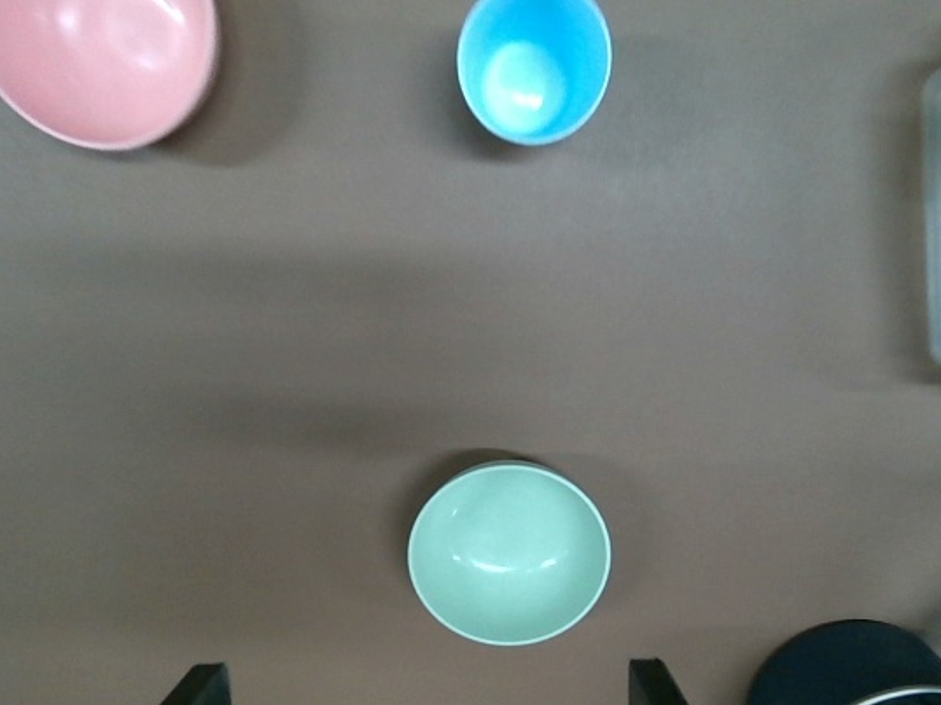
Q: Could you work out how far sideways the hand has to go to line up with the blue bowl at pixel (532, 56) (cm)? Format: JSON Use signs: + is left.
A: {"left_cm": -4.6}
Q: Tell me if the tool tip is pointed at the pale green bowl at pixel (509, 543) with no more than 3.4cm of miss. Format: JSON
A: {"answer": false}
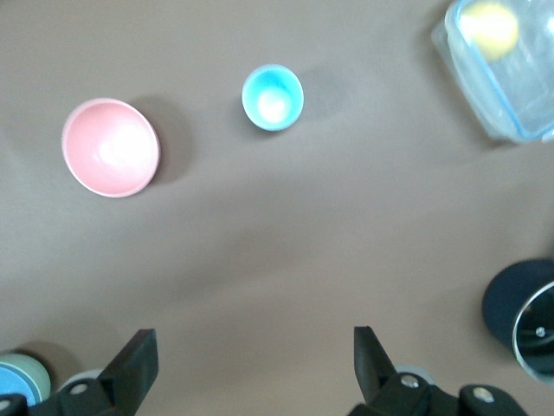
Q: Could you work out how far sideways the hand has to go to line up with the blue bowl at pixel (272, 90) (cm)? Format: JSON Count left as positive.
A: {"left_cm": -0.4}
